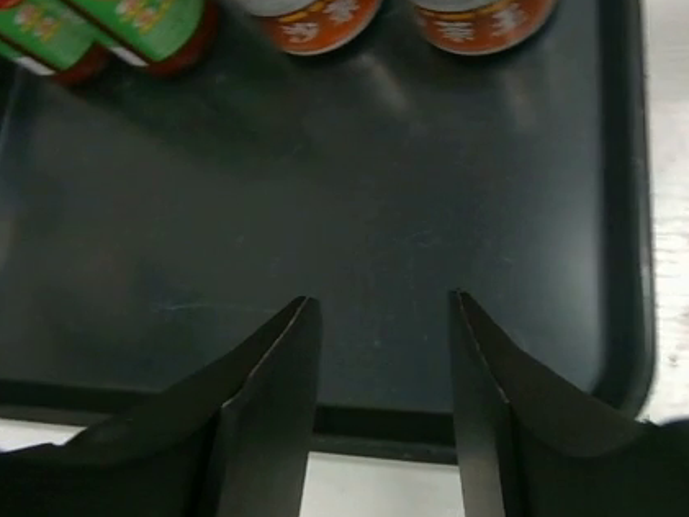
The tray floor near (303,205) is at a depth of 27.6 cm.
The spot at pixel (506,231) is at a depth of 23.7 cm.
The spot at pixel (89,66) is at a depth of 33.5 cm.
The spot at pixel (69,108) is at a depth of 34.8 cm.
The spot at pixel (308,136) is at a depth of 28.2 cm.
The spot at pixel (213,514) is at a depth of 7.2 cm.
The range from the camera to the spot at pixel (395,404) is 24.0 cm.
The spot at pixel (89,66) and the tray floor near (303,205) are 14.8 cm apart.
